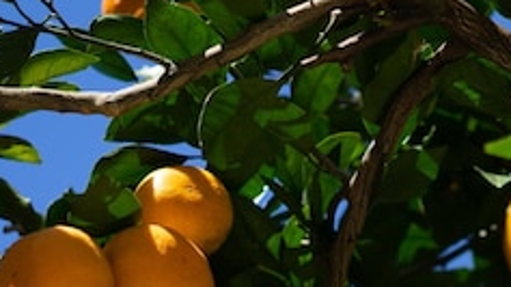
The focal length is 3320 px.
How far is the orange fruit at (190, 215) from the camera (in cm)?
215.6
